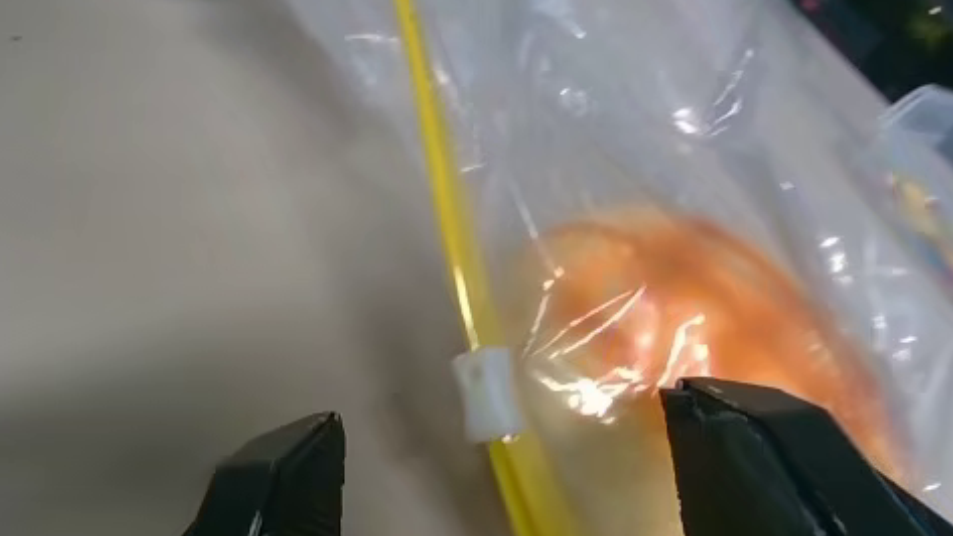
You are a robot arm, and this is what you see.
the white slider at pixel (486, 393) maximum length - 0.5 inches
